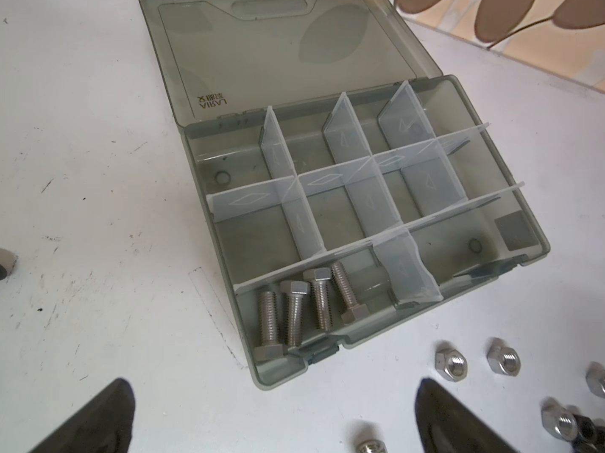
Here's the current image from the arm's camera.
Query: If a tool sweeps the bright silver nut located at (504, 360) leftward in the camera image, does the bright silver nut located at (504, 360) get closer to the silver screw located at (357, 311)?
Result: Yes
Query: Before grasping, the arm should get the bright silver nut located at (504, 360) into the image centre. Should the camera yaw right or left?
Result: Right
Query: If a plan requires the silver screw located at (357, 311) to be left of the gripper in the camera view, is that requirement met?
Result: No
